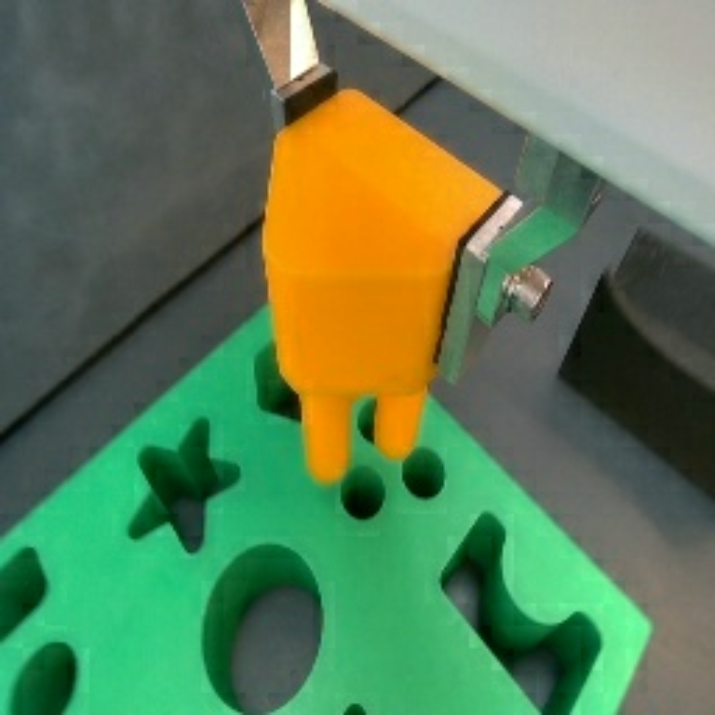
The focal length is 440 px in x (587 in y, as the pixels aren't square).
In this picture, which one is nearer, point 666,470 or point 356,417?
point 356,417

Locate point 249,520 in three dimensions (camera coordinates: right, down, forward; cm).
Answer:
(-4.7, 5.7, 20.8)

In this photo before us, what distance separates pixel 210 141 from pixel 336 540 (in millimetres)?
276

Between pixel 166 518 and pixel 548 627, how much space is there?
0.627 feet

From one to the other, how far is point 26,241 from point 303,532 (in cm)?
24.1

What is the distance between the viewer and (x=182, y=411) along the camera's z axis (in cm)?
23.8

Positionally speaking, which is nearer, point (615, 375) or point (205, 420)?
point (205, 420)

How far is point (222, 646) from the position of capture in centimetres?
21.0

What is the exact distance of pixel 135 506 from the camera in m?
0.213

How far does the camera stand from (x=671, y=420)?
0.831 ft

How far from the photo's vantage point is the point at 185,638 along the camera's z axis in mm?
185

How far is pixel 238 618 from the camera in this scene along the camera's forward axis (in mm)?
227

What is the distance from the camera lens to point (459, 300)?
0.115 m

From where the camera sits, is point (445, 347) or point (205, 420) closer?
point (445, 347)

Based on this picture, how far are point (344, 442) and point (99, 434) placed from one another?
207mm

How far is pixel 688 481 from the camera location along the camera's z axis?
0.263 meters

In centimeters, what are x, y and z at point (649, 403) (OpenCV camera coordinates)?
(17.9, 1.9, 25.8)

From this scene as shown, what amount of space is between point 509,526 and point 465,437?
0.129 ft

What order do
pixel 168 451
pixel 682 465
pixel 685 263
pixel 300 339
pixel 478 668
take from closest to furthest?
pixel 300 339 < pixel 478 668 < pixel 168 451 < pixel 682 465 < pixel 685 263

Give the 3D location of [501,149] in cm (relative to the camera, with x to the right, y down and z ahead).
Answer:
(14.9, -15.5, 42.6)

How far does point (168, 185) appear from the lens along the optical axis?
0.343m

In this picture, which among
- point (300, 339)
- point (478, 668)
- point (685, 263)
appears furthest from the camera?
point (685, 263)

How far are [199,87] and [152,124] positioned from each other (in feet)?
0.151
